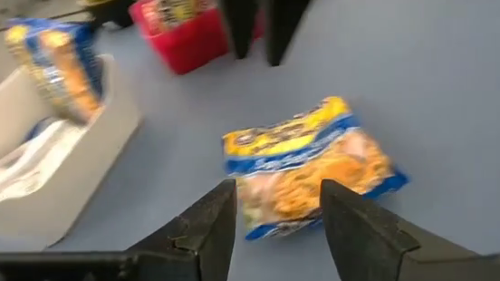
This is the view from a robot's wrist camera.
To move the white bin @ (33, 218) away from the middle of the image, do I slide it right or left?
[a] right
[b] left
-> b
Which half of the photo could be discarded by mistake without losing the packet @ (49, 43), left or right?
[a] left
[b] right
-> b
